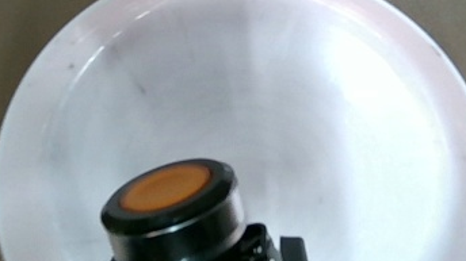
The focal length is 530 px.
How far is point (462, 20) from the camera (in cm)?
19.2
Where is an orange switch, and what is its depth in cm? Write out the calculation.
Pixel: (176, 218)
Endpoints: (111, 246), (242, 203)
Apparent span = √((242 - 111)² + (246 - 203)²) = 138 px
True span ≈ 3.3 cm
Distance from the camera = focal length · true span / apparent span = 530 · 3.3 / 138 = 12.7 cm
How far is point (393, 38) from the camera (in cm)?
18.3
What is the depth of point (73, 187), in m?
0.206
